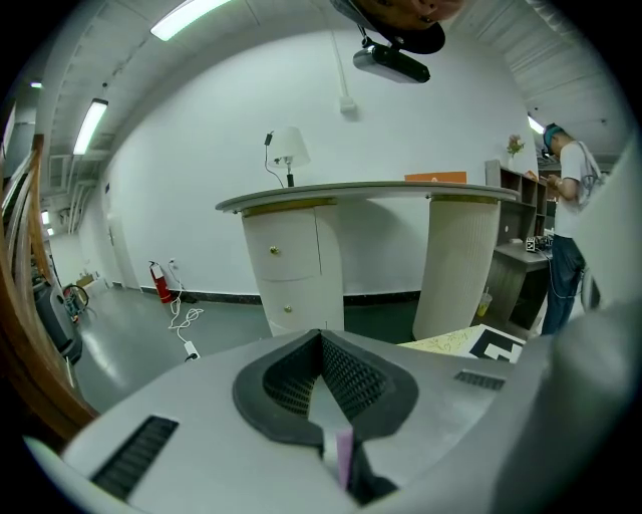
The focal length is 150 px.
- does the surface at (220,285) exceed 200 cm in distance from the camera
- No.
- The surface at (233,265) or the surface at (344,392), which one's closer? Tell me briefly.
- The surface at (344,392) is in front.
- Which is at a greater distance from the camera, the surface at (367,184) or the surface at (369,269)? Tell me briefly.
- Probably the surface at (369,269).
